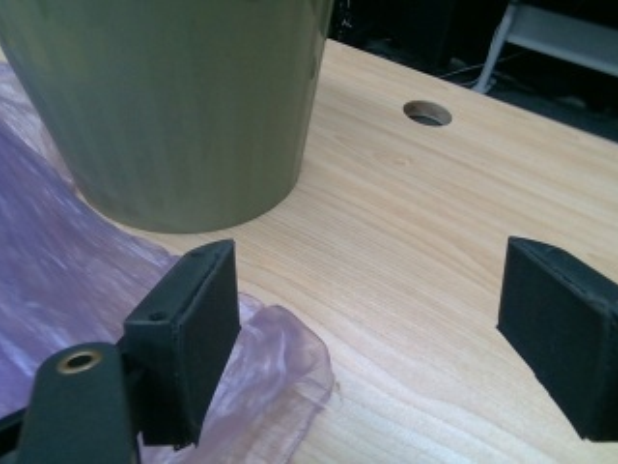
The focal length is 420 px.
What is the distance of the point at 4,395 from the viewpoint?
196mm

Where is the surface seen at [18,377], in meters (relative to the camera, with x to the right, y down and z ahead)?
(-0.134, 0.068, 0.201)

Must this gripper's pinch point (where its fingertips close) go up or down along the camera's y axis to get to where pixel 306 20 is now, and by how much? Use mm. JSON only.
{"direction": "up", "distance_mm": 112}

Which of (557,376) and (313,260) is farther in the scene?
(313,260)

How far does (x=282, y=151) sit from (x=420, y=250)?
112 mm

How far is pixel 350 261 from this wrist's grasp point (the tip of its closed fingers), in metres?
0.158

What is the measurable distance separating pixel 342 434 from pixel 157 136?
172 mm

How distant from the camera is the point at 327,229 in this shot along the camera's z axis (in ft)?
0.943

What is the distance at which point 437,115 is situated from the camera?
0.433 meters

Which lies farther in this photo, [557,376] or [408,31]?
[408,31]

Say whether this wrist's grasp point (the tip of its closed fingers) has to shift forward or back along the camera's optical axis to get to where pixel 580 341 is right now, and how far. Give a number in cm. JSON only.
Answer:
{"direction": "back", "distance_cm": 4.0}

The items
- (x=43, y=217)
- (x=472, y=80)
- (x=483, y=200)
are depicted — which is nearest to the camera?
(x=43, y=217)

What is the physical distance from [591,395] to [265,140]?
0.209 m

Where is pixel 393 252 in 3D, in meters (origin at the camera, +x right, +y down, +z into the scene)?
(0.056, 0.013, 0.278)

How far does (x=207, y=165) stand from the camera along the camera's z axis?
23.8 centimetres

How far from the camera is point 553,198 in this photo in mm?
334

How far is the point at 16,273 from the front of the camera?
0.792 ft

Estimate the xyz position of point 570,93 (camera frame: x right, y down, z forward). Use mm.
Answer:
(1211, -640, 1867)

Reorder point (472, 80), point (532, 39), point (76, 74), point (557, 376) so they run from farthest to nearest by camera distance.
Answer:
1. point (472, 80)
2. point (532, 39)
3. point (76, 74)
4. point (557, 376)

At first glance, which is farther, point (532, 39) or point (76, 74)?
point (532, 39)

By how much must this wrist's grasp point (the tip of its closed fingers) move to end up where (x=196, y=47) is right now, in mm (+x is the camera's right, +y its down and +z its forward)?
(-64, -88, 75)

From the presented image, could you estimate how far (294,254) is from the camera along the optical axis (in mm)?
269

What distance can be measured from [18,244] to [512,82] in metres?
2.158

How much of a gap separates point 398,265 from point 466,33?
1954mm

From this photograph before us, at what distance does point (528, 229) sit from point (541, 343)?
0.251 m

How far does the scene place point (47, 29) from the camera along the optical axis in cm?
18.1

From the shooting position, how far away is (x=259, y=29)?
0.637 feet
